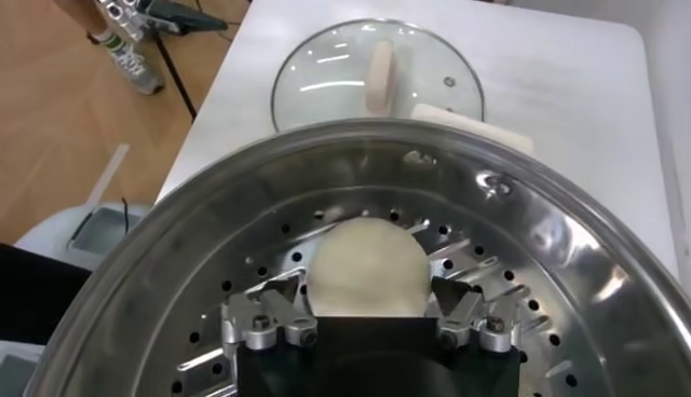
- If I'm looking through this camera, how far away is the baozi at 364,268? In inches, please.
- 7.5in.
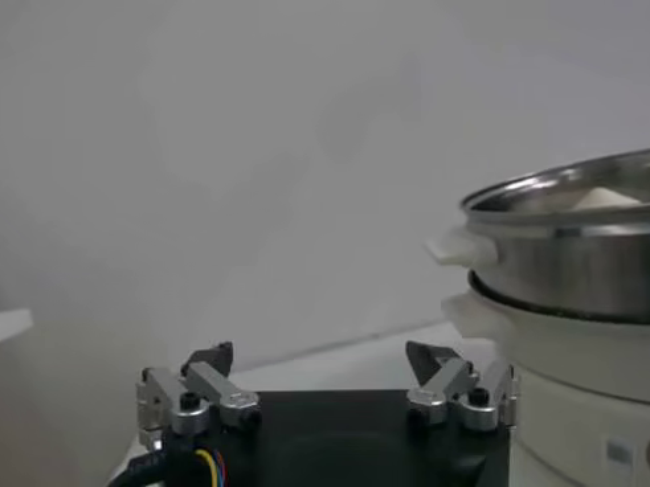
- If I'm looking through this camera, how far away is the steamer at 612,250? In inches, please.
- 10.3in.
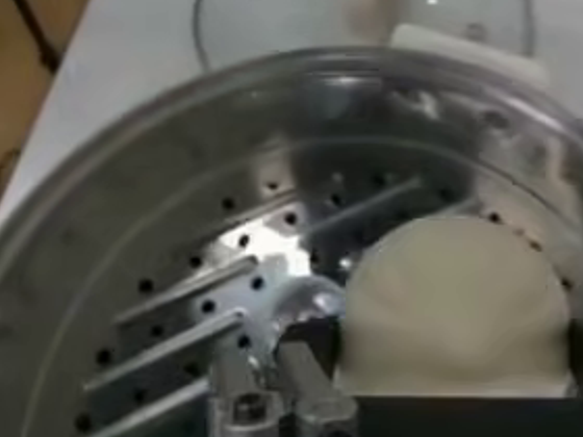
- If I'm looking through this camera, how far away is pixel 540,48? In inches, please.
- 21.4in.
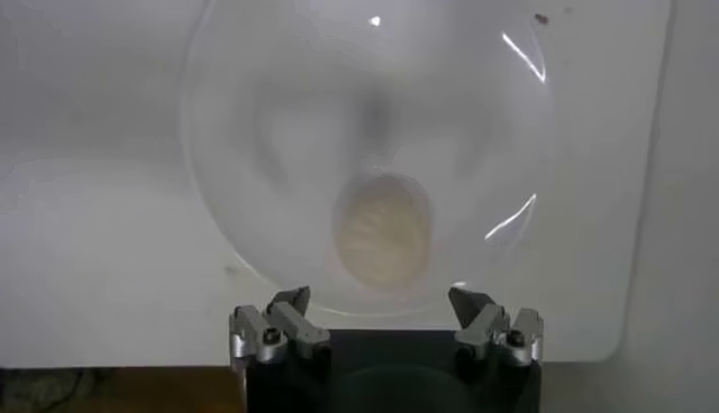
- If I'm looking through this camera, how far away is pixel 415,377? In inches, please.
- 5.5in.
